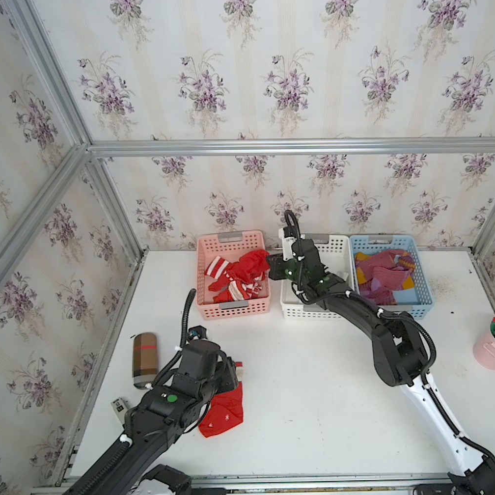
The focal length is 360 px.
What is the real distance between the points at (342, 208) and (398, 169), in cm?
20.3
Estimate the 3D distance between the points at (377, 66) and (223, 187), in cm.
52.2
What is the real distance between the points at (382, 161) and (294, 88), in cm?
32.1
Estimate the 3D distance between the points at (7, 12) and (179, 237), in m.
0.650
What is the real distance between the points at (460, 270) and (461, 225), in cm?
15.2
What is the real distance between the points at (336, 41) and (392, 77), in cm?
16.1
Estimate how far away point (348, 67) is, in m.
0.856
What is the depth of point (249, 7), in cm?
76.1
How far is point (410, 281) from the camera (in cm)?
111.4
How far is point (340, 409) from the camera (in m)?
0.885
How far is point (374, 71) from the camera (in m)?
0.869
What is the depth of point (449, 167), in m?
1.055
